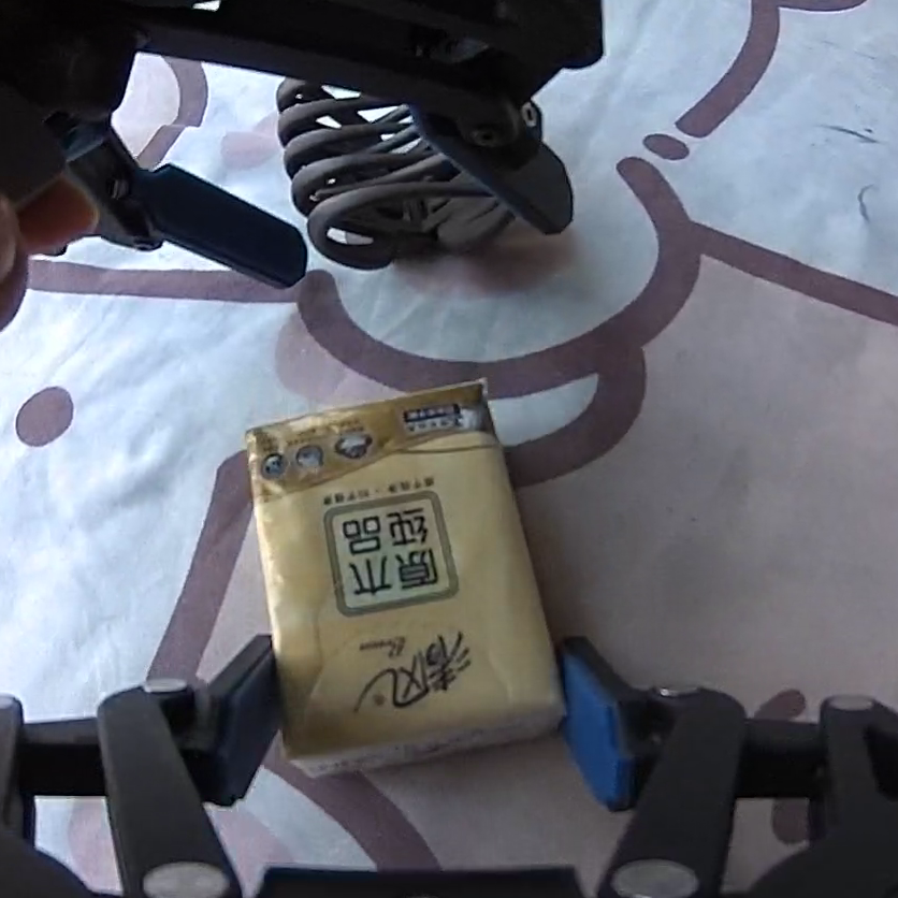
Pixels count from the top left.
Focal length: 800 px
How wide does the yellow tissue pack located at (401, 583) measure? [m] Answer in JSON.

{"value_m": 0.046}

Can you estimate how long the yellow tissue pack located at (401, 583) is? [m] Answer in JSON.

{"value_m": 0.065}

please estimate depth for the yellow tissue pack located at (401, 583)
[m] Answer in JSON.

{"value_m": 0.136}

